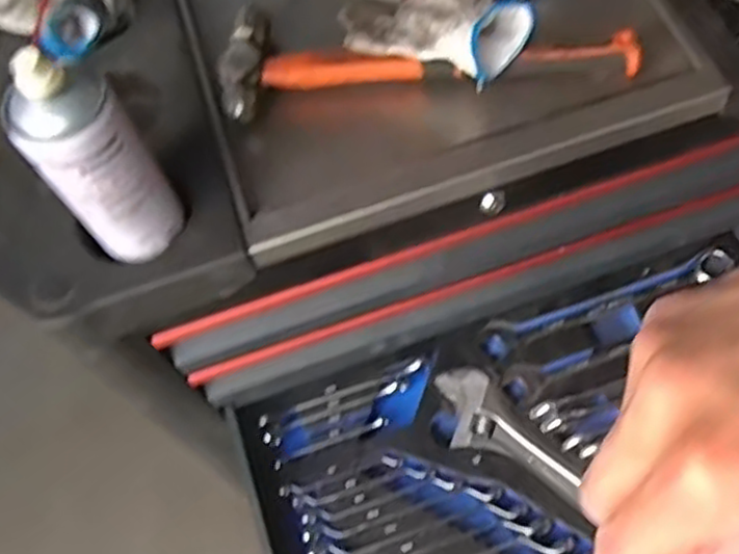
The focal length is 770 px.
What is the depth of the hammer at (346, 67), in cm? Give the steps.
Edges: (218, 81), (637, 33)
Real span across the view ≈ 33.7 cm
Span in the image = sqrt((637 - 218)^2 + (81 - 33)^2) = 422 px
Distance from the camera = focal length * real span / span in the image = 770 * 33.7 / 422 = 61.5 cm
